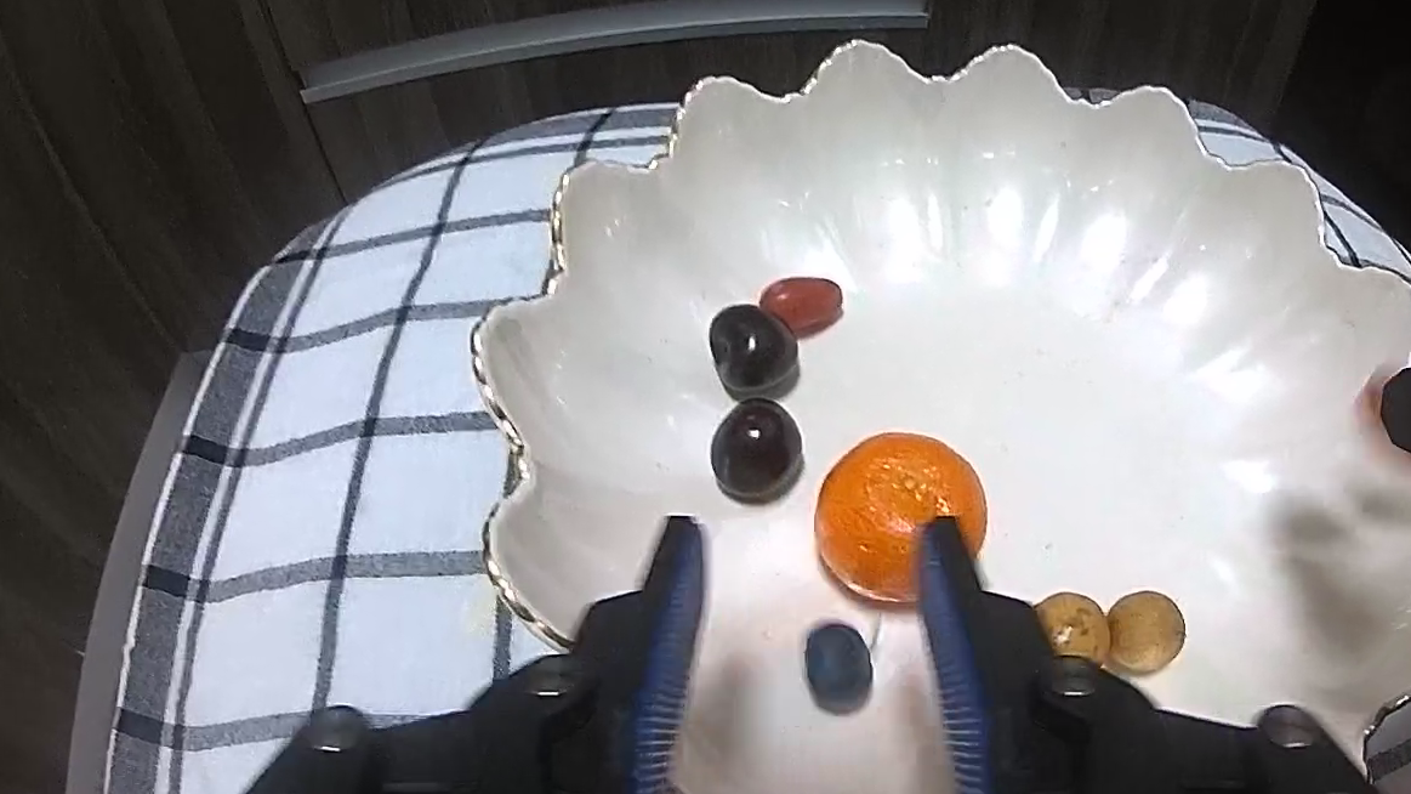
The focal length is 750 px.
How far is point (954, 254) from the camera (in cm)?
28.3
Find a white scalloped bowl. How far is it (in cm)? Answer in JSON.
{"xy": [1132, 324], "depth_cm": 26.3}
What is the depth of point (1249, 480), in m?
0.214
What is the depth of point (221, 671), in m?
0.167
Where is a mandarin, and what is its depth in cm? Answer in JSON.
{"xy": [889, 483], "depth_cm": 18.0}
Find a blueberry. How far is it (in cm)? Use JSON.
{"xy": [835, 653], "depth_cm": 16.9}
